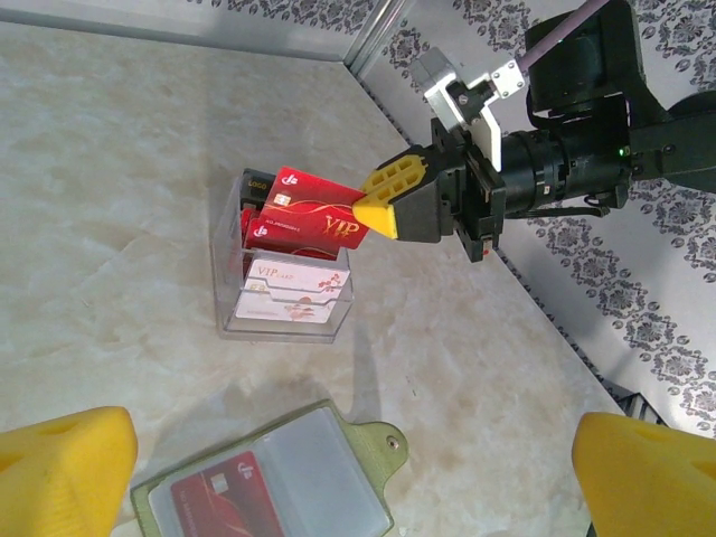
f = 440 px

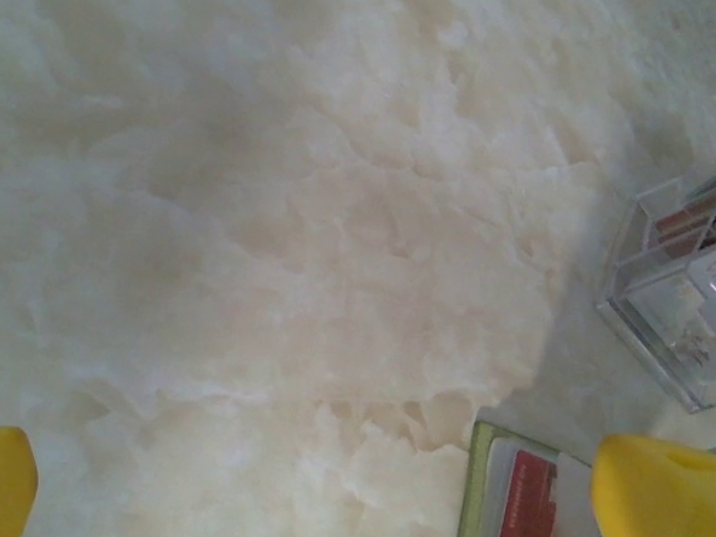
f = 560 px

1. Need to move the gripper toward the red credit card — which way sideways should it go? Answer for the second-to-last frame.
left
